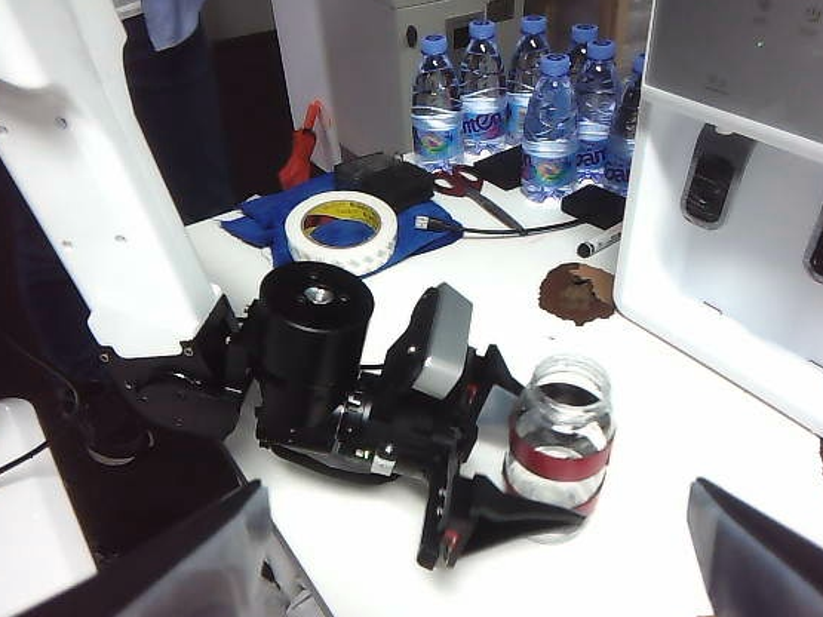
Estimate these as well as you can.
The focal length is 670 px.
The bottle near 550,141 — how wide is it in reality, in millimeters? 61 millimeters
